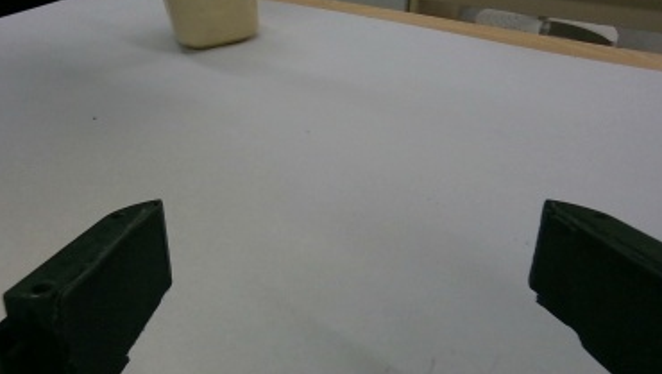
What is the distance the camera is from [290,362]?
5.82 inches

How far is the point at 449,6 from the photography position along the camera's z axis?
1564 mm

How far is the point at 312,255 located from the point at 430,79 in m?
0.196

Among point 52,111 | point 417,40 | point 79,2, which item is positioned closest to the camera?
point 52,111

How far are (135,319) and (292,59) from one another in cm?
30.6

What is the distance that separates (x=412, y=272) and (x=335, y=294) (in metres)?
0.037

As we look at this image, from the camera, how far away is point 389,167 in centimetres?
23.4

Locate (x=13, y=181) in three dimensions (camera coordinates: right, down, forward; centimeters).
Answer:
(-19.7, -0.3, 23.1)

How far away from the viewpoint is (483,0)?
1.293m

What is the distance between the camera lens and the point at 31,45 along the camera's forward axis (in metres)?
0.398

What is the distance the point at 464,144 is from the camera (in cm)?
24.9

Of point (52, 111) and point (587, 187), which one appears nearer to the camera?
point (587, 187)

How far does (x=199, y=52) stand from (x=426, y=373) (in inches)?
13.39

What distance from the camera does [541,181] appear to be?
0.222 meters

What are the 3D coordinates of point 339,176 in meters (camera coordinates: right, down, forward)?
(0.005, -0.006, 0.229)

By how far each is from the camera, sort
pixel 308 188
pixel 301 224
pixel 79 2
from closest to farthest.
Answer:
pixel 301 224, pixel 308 188, pixel 79 2

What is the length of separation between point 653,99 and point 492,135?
13.1cm

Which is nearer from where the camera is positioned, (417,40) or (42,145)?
(42,145)

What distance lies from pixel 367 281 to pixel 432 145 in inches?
4.40

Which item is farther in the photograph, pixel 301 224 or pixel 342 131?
pixel 342 131

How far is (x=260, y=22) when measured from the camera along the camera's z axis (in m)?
0.422

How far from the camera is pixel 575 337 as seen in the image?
154mm

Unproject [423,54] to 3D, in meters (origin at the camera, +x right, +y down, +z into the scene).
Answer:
(0.082, -0.118, 0.350)
